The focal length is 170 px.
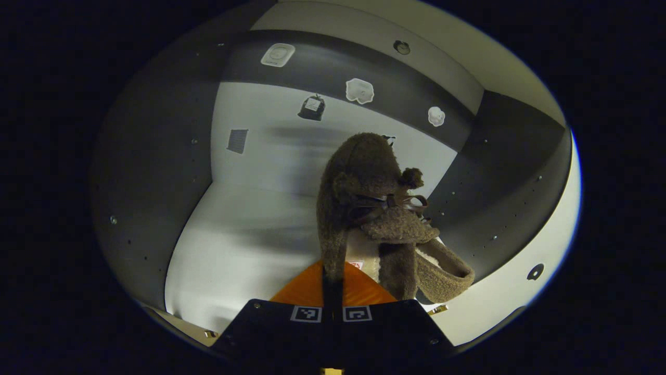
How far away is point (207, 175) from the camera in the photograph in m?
0.214

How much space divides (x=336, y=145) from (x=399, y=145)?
0.112 metres

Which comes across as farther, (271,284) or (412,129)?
(412,129)

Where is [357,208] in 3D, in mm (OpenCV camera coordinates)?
(18, 14, 118)

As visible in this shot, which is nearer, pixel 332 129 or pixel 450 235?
pixel 332 129

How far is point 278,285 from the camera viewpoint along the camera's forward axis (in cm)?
14.7

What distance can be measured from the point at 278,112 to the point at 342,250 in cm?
20.8

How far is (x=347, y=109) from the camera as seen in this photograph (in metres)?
0.210

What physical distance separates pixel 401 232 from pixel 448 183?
300 millimetres

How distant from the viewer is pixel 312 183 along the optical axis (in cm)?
28.7

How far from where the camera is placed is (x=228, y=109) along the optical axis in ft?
0.576

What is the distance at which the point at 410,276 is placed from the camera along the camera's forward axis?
11.6cm

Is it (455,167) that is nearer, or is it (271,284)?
(271,284)

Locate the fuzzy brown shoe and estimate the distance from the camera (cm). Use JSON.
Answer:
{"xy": [372, 208], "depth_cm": 11.8}

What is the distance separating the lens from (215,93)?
146 millimetres

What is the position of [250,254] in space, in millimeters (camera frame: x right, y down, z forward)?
(-99, 87, 169)

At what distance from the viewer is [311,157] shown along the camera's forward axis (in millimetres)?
255

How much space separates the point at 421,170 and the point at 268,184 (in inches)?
11.75
